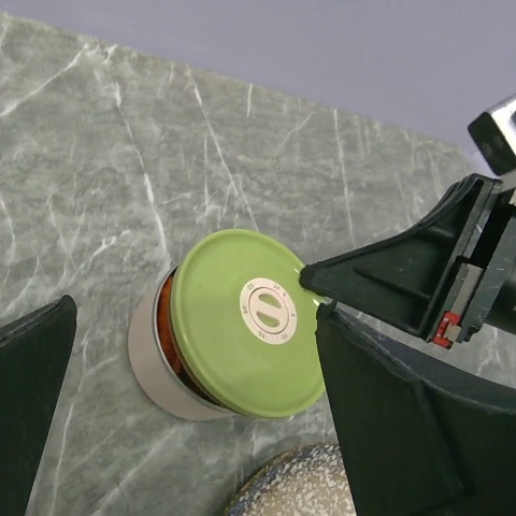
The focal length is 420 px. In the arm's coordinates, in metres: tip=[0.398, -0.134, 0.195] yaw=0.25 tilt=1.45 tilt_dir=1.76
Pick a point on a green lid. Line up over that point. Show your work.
Green lid: pixel (242, 311)
Where the gripper would land: (79, 406)
Offset right in the picture ≈ 0.062 m
Offset up in the picture ≈ 0.041 m
Picture right, in the arm's axes = (cos(yaw), sin(yaw)) = (cos(0.25), sin(0.25)) = (0.969, 0.247)
Picture up, in the arm's axes = (-sin(yaw), cos(yaw)) = (-0.247, 0.969)
Move = offset right · picture right + offset up · picture up = 0.062 · (0.969, 0.247) + 0.041 · (-0.247, 0.969) = (0.050, 0.055) m
Target = tip + move = (0.398, -0.134) + (0.050, 0.055) = (0.448, -0.079) m
Length of the move = √(0.050² + 0.055²) = 0.074 m
Already lined up (within 0.02 m)? 0.074 ≥ 0.02, so no
